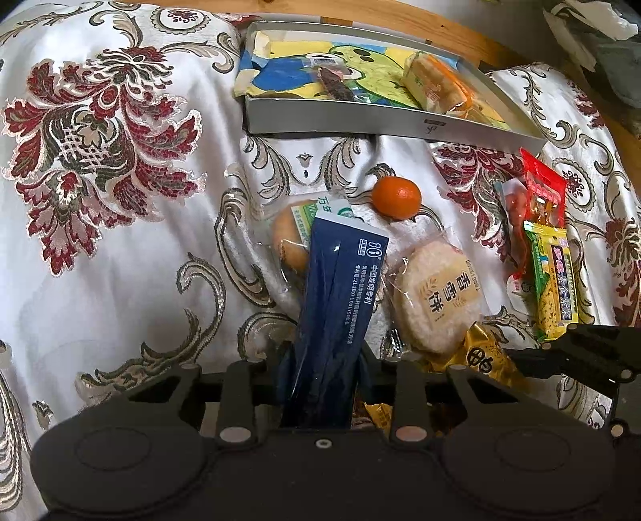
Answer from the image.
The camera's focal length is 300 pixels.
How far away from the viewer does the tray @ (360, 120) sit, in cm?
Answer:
Estimated at 23.0cm.
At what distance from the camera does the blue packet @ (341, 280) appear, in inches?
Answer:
Roughly 5.7in.
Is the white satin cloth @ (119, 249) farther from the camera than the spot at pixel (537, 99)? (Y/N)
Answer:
N
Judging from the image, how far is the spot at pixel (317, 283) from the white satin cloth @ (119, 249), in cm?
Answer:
I'd say 10.8cm.
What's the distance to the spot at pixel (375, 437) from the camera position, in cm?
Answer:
Looks like 6.0cm.
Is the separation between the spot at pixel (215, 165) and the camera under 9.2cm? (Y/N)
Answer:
N
